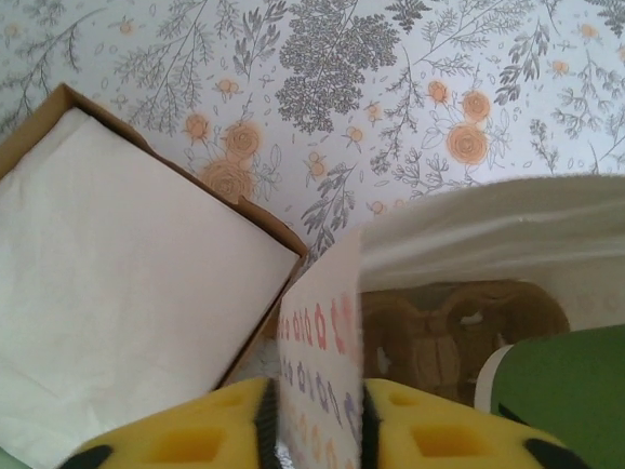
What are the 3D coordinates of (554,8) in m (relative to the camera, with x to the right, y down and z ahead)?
(0.248, -0.233, 0.435)

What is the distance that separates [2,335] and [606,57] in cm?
57.8

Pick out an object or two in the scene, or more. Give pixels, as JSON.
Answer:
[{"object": "paper bag", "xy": [322, 320]}]

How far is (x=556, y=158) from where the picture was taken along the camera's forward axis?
1.309 ft

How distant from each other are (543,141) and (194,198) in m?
0.326

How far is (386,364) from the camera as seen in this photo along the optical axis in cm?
30.6

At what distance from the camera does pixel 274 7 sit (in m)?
0.387

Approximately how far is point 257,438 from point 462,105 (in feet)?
1.273

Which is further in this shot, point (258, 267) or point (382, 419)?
point (258, 267)

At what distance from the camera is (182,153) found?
34.6cm

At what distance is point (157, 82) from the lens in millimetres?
355

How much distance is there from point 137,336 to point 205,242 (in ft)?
0.249

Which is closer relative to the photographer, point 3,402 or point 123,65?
point 3,402

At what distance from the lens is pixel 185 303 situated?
281 mm

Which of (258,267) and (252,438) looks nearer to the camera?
(252,438)

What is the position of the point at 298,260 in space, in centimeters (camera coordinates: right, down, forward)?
(-1.0, 1.9, 29.8)

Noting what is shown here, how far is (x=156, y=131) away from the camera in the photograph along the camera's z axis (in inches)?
13.64

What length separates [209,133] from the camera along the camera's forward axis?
1.158ft
